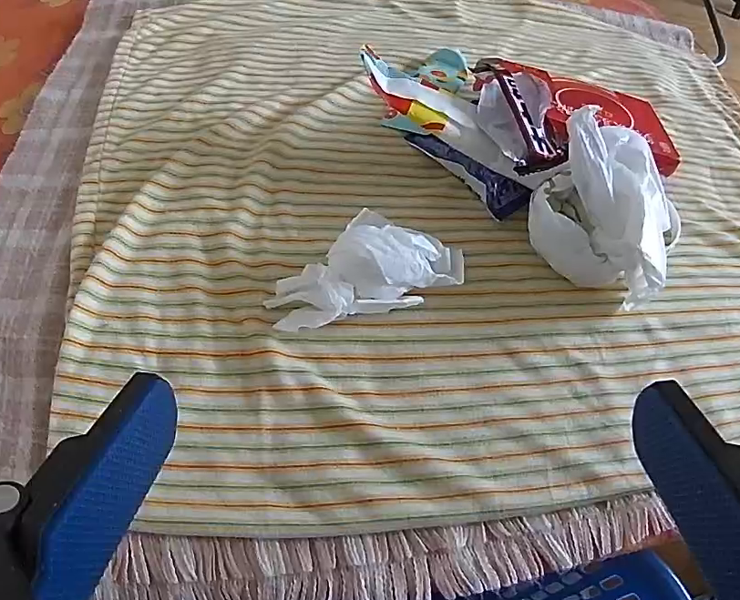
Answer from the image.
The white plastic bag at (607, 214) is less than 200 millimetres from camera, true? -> No.
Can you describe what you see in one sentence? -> A striped cloth with a fringed cover beneath it holds a crumpled white item in the middle and a pile of wrappers, a red box and a white bag towards the back right, with two blue gripper fingers in the foreground.
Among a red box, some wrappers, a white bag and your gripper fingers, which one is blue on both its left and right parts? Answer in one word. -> Fingers
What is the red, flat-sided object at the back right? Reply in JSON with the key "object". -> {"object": "box"}
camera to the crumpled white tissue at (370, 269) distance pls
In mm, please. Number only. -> 261
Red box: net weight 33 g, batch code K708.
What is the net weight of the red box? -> The red box has a net weight of 33 g.
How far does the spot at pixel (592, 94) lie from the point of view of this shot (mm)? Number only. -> 371
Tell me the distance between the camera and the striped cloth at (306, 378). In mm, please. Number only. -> 259
